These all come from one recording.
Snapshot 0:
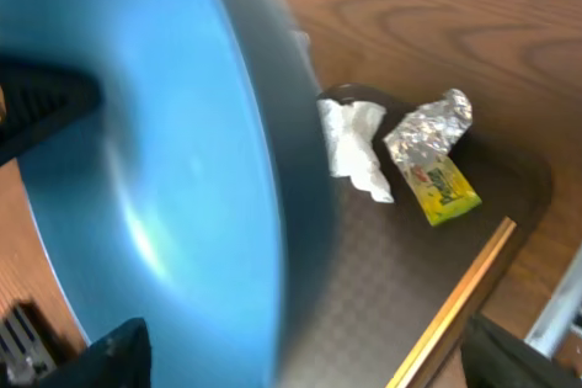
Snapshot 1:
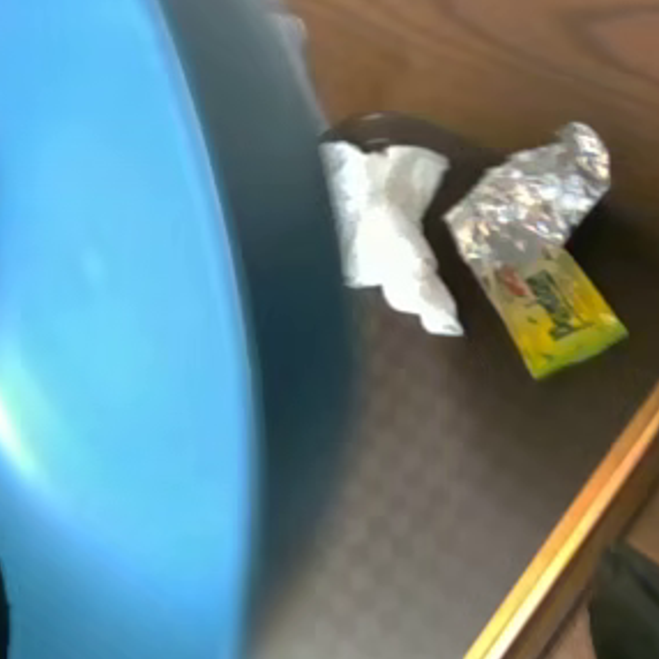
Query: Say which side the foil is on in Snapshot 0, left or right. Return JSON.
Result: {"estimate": "right"}
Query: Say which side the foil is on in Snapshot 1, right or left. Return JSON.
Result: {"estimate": "right"}
